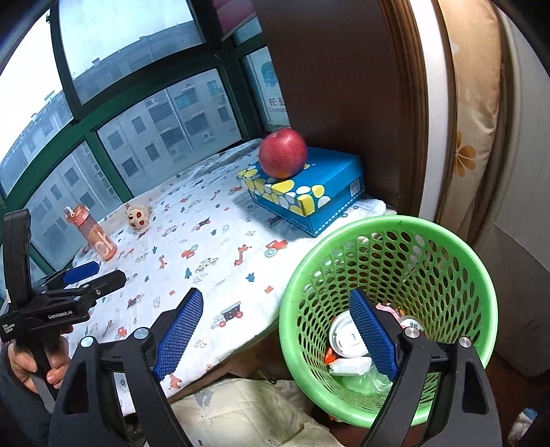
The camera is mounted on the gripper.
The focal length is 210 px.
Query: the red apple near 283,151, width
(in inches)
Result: 3.3 in
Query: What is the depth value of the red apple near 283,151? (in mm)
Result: 324 mm
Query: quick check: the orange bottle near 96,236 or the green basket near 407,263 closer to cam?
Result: the green basket
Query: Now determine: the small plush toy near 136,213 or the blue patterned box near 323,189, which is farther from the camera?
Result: the small plush toy
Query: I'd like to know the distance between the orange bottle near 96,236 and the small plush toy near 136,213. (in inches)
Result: 6.5 in
